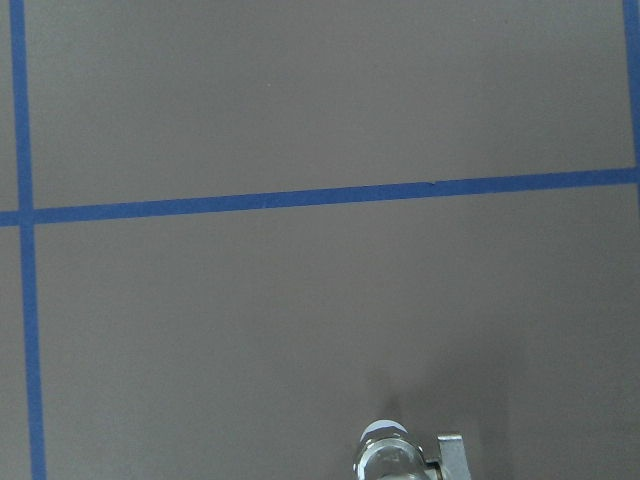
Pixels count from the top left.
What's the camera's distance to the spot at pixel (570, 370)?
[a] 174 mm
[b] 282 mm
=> b
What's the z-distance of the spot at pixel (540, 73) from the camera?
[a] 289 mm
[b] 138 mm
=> a
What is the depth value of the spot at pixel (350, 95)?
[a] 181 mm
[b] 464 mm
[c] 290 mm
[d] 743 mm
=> c
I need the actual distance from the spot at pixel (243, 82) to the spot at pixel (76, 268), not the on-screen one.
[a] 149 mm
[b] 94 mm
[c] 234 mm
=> a
